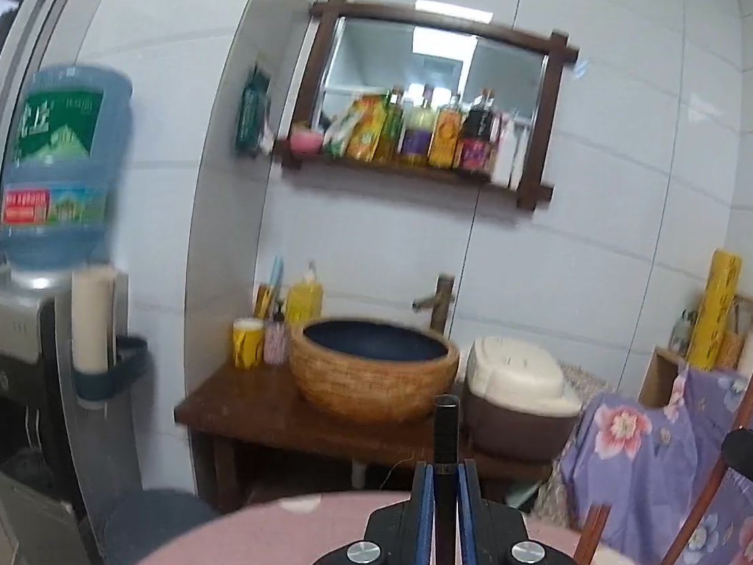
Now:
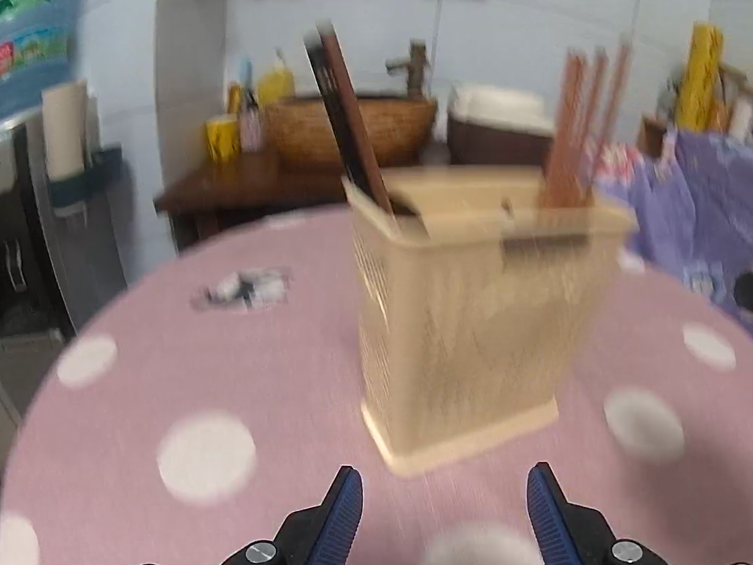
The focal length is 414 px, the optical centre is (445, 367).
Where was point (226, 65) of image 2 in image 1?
[259, 258]
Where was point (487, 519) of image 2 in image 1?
out of view
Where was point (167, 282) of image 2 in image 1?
[187, 557]
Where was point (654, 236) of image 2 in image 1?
[652, 504]
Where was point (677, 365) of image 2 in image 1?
out of view
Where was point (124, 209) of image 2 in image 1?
[145, 398]
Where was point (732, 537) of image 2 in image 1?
out of view
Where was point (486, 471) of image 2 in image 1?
out of view
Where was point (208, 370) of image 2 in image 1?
out of view
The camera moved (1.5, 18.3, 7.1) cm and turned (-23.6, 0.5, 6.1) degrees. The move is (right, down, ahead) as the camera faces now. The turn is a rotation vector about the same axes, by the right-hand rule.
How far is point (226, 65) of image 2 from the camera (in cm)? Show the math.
Match in image 1: (259, 258)
Lens distortion: too large to triangulate
Depth ~ 78.9 cm
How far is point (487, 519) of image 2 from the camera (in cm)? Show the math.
Match in image 1: out of view, so can't triangulate
Depth ~ 22.9 cm
